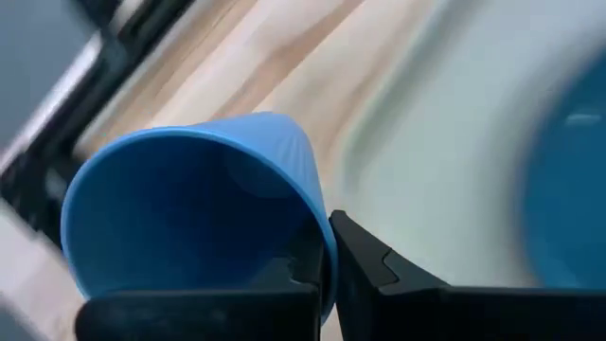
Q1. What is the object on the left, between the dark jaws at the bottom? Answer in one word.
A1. Cup

Q2. How far away does the spot at x=362, y=49 sit from the point where this was shot?
A2. ~21.5cm

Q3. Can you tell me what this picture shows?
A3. A black gripper holds a blue cup above a wooden surface, with a blurry white item and another blue object on the right.

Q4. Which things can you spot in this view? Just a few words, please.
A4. Blue cup, black gripper, wooden surface, white item, blurry blue object

Q5. Give the 3D distance separating the cup at x=189, y=208 and the spot at x=362, y=49.
A5. ~15.8cm

